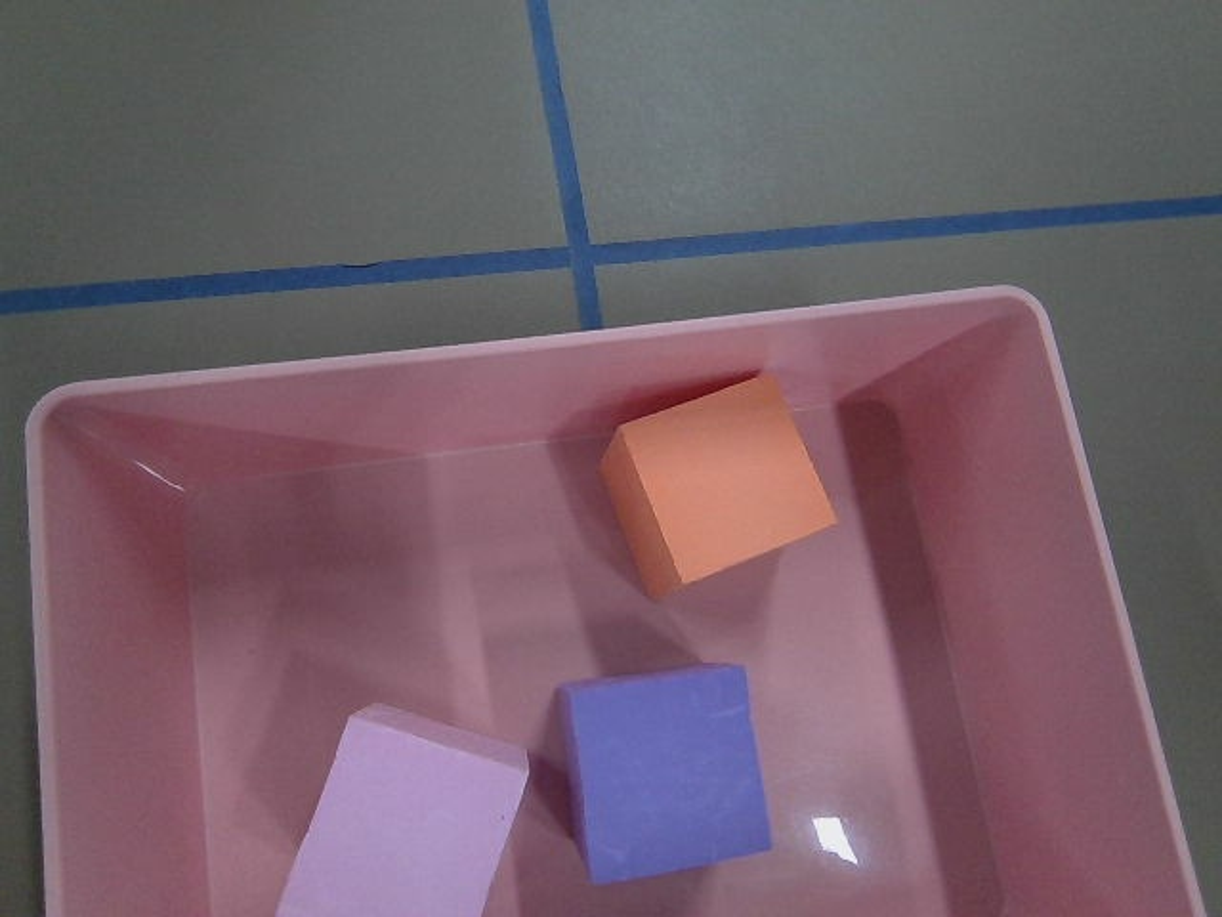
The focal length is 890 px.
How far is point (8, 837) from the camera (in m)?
0.32
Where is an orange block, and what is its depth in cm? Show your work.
Location: (715, 486)
Endpoints: (679, 405), (743, 560)
Size in the image = √((743 - 679)² + (560 - 405)²) = 168 px
Actual size ≈ 6.1 cm
Distance from the camera = focal length × actual size / size in the image = 890 × 6.1 / 168 = 32.3 cm
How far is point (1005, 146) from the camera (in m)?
0.44
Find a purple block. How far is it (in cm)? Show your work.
Location: (663, 763)
Endpoints: (649, 674), (678, 867)
Size in the image = √((678 - 649)² + (867 - 674)²) = 195 px
Actual size ≈ 6.2 cm
Distance from the camera = focal length × actual size / size in the image = 890 × 6.2 / 195 = 28.3 cm
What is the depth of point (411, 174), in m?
0.40
